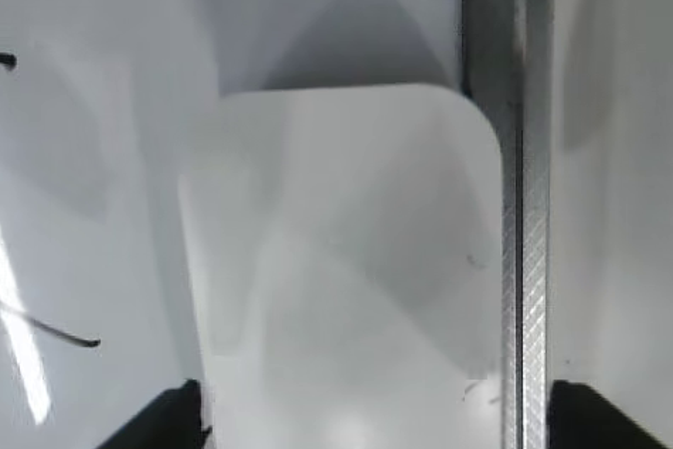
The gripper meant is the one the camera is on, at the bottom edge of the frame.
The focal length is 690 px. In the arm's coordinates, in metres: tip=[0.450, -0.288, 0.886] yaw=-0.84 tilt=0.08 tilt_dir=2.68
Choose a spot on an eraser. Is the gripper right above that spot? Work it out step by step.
Eraser: pixel (352, 356)
Where the gripper would land: (375, 372)
Offset right in the picture ~ -0.004 m
Offset up in the picture ~ 0.003 m
Picture right, in the arm's axes = (cos(yaw), sin(yaw)) = (cos(-0.84), sin(-0.84)) = (0.667, -0.745)
Picture up, in the arm's axes = (-sin(yaw), cos(yaw)) = (0.745, 0.667)
Move = offset right * picture right + offset up * picture up = -0.004 * (0.667, -0.745) + 0.003 * (0.745, 0.667) = (0.000, 0.005) m
Target = tip + move = (0.450, -0.288) + (0.000, 0.005) = (0.450, -0.283) m
Distance to move = sqrt(0.000**2 + 0.005**2) = 0.005 m
Lined up (within 0.02 m)? 0.005 < 0.02, so yes
